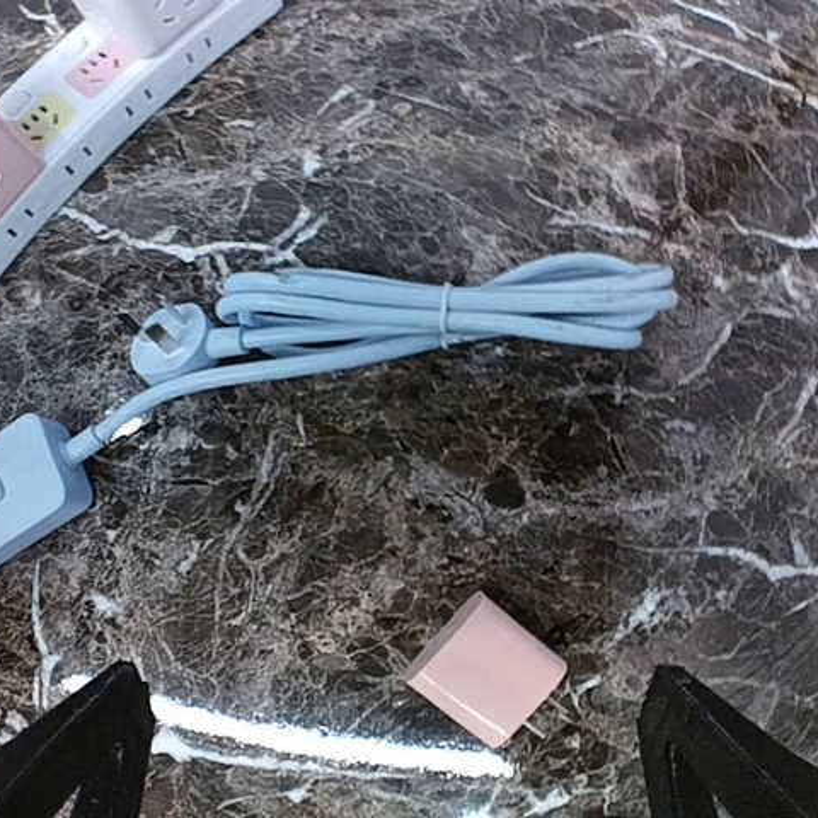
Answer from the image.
1. Measured only along the gripper's pointing direction, how far away from the fingertips is the small pink plug? [inches]
roughly 3 inches
2. Is the small pink plug sitting left or right of the fingertips?
right
